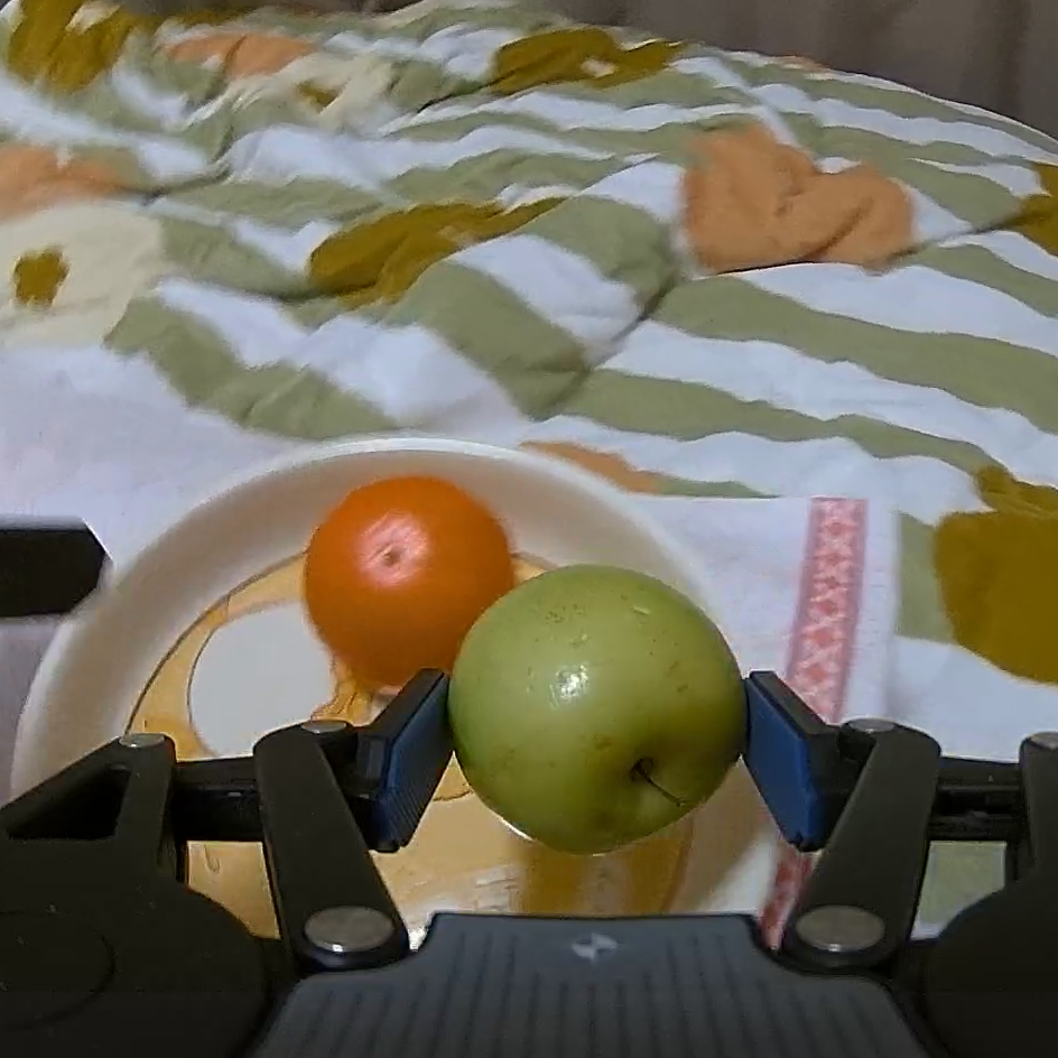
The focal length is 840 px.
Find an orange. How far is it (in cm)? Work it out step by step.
Position in the image: (406, 571)
Opposite edges: (335, 661), (464, 491)
Size in pixels = √((464 - 335)² + (661 - 491)²) = 213 px
Real size ≈ 5.6 cm
Distance from the camera = focal length · real size / size in pixels = 840 · 5.6 / 213 = 22.1 cm
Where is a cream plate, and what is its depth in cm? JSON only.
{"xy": [154, 562], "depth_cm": 22.7}
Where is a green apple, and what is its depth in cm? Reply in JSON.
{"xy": [599, 710], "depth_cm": 11.8}
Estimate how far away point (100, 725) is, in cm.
20.4
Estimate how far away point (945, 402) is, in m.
0.568
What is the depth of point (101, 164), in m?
0.793
